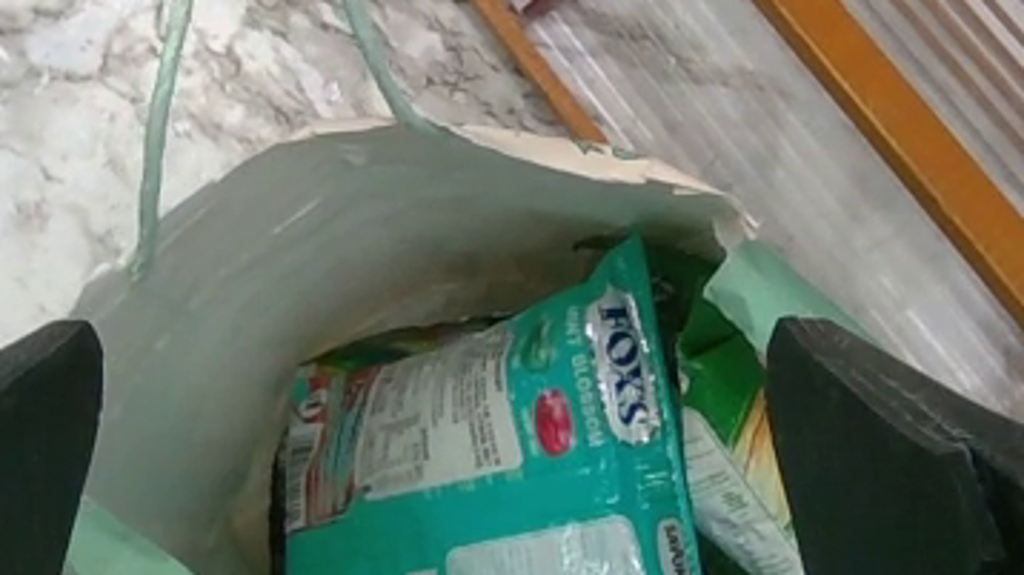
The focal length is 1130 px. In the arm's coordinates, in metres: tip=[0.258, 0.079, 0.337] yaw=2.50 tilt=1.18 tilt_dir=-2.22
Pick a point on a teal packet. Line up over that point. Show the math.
Teal packet: at (490, 536)
Going straight down, the gripper lands at: (452, 448)
Error right in the picture: about 0.011 m
Error up in the picture: about -0.024 m
Picture right, in the arm's axes = (cos(yaw), sin(yaw)) = (cos(2.50), sin(2.50)) = (-0.801, 0.598)
Picture up, in the arm's axes = (-sin(yaw), cos(yaw)) = (-0.598, -0.801)
Move = error right * picture right + error up * picture up = 0.011 * (-0.801, 0.598) + (-0.024) * (-0.598, -0.801) = (0.006, 0.026) m
New position = tip + move = (0.258, 0.079) + (0.006, 0.026) = (0.264, 0.105) m
Length of the move = sqrt(0.006^2 + 0.026^2) = 0.027 m
Lined up already (within 0.02 m)? 0.027 >= 0.02, so no
